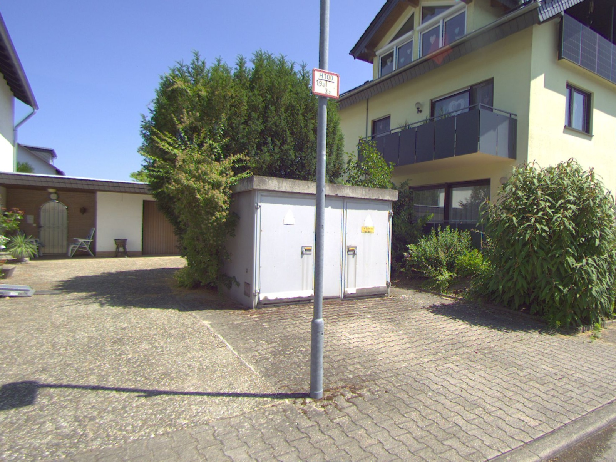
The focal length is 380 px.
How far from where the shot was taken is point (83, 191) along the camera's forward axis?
1573 cm

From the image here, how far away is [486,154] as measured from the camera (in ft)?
33.0

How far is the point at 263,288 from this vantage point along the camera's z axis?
6284 millimetres

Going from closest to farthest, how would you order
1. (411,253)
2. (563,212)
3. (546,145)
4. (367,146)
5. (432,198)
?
(563,212), (411,253), (367,146), (546,145), (432,198)

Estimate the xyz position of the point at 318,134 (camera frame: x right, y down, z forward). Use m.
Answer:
(0.09, -0.76, 3.15)

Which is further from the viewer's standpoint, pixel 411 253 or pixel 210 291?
pixel 411 253

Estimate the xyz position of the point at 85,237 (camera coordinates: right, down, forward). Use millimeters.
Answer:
(-8204, 234, 14594)

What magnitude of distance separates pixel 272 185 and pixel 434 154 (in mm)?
5915

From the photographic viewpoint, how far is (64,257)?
13.5 m

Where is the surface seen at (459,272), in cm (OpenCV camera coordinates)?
(330, 87, 803)

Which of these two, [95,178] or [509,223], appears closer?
[509,223]

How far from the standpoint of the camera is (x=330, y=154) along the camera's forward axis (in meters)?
8.77

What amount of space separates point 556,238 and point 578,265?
50 centimetres

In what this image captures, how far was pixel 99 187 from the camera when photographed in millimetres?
14618

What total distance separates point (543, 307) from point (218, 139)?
6432 mm

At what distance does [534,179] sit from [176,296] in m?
6.58

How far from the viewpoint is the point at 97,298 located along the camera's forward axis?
271 inches

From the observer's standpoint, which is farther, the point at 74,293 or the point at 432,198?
the point at 432,198

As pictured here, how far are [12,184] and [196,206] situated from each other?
35.7 ft

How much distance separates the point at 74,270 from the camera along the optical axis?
10.5 m

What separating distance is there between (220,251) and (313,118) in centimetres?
440

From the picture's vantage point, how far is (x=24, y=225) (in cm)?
1484

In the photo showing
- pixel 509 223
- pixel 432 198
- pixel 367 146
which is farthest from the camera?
pixel 432 198
